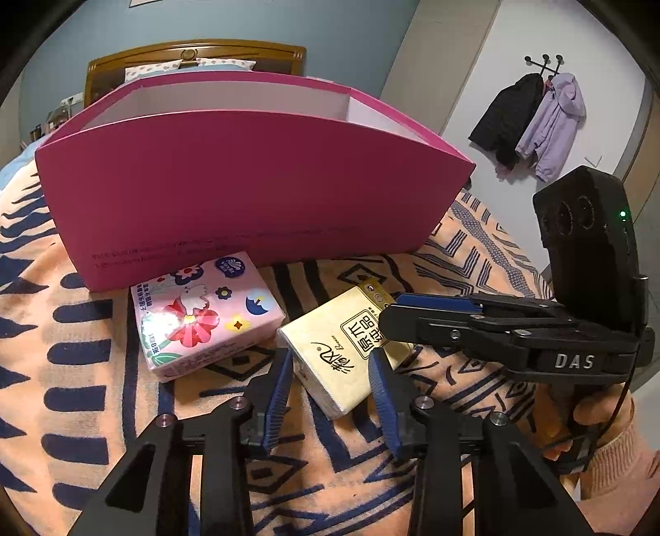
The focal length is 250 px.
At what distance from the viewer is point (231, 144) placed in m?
0.10

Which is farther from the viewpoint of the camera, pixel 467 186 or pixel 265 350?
pixel 467 186

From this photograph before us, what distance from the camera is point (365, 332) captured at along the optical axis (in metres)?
0.13

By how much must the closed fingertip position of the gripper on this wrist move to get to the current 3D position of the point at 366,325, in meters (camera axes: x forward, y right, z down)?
(0.006, 0.019, -0.016)

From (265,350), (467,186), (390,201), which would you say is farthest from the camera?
(467,186)

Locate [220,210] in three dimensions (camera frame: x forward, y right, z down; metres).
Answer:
(0.122, -0.059, -0.043)

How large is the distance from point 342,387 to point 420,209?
0.15 m

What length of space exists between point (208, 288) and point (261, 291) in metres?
0.03

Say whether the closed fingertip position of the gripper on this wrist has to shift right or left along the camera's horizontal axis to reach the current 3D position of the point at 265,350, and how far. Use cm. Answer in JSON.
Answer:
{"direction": "left", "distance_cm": 3.7}

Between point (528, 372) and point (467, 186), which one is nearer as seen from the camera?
point (528, 372)

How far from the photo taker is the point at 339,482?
3.99 inches

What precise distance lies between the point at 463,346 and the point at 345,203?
10.9cm

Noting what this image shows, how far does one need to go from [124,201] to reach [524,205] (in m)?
1.63

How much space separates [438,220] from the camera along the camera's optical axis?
0.21 metres

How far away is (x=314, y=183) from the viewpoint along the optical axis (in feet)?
0.44

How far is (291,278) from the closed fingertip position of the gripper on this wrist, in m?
0.07

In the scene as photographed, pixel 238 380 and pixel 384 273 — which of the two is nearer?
pixel 238 380

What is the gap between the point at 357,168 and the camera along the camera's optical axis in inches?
5.31

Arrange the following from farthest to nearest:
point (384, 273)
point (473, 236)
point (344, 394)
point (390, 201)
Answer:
point (473, 236)
point (384, 273)
point (390, 201)
point (344, 394)

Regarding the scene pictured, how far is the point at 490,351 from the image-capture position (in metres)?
0.09

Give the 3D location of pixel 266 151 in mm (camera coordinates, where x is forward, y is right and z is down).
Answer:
(105, -31, -66)

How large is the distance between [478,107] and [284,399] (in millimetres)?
1911

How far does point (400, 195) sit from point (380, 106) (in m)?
0.17

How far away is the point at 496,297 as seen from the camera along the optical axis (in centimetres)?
15.1

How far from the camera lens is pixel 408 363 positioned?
0.16m

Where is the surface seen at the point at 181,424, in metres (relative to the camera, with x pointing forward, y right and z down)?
(0.066, -0.051, 0.045)

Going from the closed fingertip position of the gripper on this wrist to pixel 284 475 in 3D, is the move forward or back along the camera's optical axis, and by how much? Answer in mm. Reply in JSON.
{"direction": "back", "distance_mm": 34}
